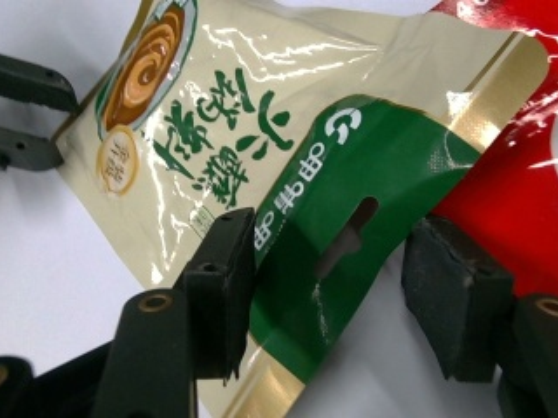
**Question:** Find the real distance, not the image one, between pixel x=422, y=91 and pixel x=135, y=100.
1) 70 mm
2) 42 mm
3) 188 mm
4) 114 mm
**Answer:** 4

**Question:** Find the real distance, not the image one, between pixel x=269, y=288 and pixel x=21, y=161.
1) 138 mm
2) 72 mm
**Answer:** 1

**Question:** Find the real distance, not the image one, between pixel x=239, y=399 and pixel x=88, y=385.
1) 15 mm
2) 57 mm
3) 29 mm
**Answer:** 2

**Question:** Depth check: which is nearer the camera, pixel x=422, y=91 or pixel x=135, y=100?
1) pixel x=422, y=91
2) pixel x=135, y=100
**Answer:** 1

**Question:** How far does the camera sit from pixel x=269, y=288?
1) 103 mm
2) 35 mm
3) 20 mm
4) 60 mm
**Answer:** 1

